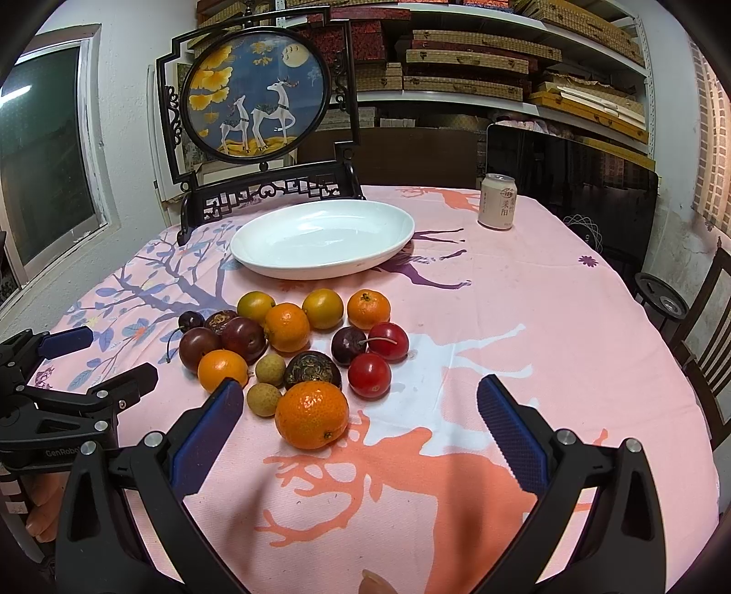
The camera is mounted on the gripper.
The estimated depth of pixel (x=225, y=426) from the camera is 9.1 centimeters.
Pixel (x=413, y=341) is at a depth of 23.7 centimeters.
Between pixel (x=266, y=236) and pixel (x=472, y=296), the one more in the foreground is pixel (x=472, y=296).
The distance from the camera to pixel (x=150, y=298) comes out to 31.4 centimeters.
